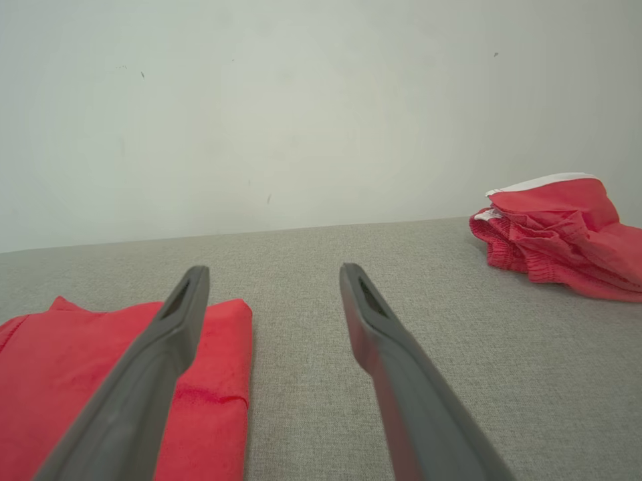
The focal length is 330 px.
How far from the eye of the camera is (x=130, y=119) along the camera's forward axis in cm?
56.8

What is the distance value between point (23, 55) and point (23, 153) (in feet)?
0.626

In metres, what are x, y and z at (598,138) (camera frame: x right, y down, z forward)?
(0.455, -0.168, 0.577)

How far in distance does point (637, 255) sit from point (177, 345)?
36.7 centimetres

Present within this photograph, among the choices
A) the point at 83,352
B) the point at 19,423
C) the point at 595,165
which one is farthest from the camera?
the point at 595,165

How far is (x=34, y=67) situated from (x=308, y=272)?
63.7 centimetres

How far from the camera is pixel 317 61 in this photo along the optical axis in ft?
1.737

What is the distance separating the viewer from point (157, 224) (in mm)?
663

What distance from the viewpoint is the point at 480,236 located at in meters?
0.377

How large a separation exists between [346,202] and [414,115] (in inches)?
7.32

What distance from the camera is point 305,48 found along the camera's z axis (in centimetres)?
52.0

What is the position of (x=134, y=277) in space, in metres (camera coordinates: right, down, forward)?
(-0.218, 0.044, 0.367)

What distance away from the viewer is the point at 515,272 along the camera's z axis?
1.117 ft

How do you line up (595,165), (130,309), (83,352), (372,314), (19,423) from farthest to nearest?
(595,165) → (130,309) → (83,352) → (19,423) → (372,314)

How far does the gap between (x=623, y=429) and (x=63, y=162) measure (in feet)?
2.776

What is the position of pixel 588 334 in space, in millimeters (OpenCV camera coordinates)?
(201, 71, 265)

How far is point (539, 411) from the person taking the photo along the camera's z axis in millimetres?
212

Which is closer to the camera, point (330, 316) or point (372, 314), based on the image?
point (372, 314)

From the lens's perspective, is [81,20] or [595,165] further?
[595,165]

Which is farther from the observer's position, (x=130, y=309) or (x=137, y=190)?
(x=137, y=190)

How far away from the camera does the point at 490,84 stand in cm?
54.5

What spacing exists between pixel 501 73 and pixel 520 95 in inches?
1.89

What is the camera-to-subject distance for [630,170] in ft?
1.959
